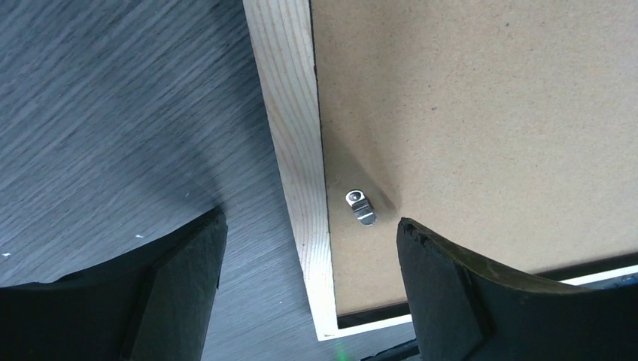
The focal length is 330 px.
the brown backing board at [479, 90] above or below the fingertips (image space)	Above
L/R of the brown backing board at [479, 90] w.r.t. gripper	Right
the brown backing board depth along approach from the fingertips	0.5 inches
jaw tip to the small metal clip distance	0.9 inches
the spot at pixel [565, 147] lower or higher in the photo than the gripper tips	Higher
